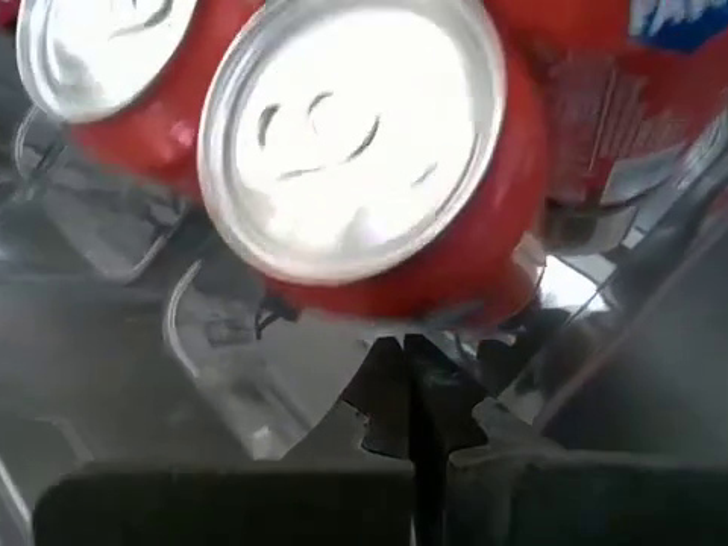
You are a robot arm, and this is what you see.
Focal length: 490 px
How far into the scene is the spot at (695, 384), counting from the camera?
Somewhere near 165 mm.

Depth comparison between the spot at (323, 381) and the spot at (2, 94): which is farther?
The spot at (2, 94) lies farther out.

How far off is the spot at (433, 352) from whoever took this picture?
Roughly 96 mm from the viewpoint.

